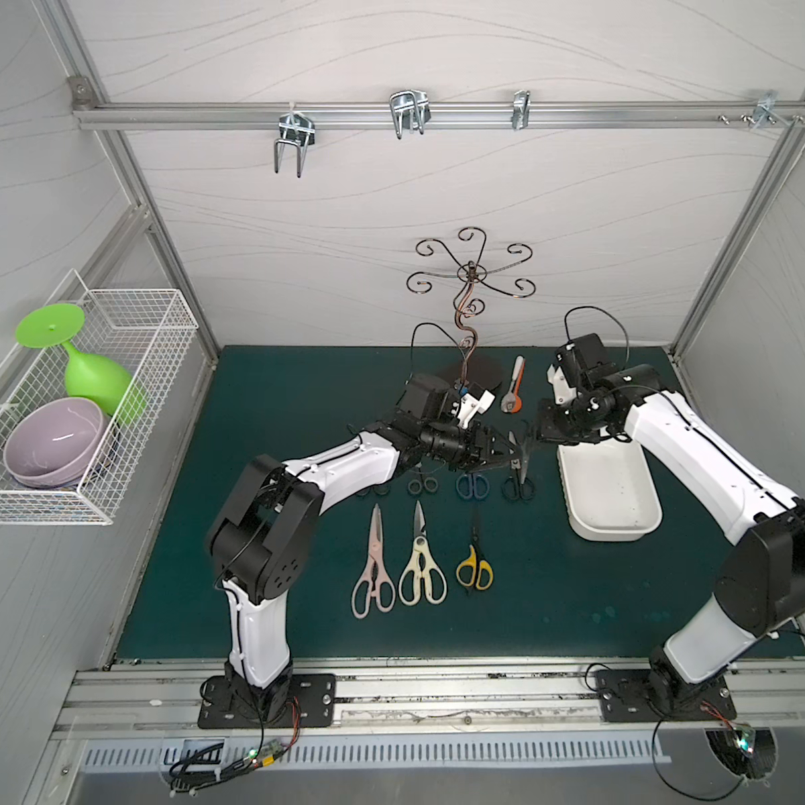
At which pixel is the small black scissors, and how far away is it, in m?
(431, 484), 0.990 m
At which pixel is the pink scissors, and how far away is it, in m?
(378, 585), 0.863 m
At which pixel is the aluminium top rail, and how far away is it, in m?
(84, 113), 0.779 m
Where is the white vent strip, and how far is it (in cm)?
(414, 753), 71.8 cm
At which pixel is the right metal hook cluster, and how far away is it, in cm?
(765, 109), 77.5 cm
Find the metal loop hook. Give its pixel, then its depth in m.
(410, 111), 0.782 m
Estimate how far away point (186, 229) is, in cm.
100.2
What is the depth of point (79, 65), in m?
0.759
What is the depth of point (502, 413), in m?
1.129
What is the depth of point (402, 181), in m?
0.939
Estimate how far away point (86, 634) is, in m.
0.805
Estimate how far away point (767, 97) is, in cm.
77.3
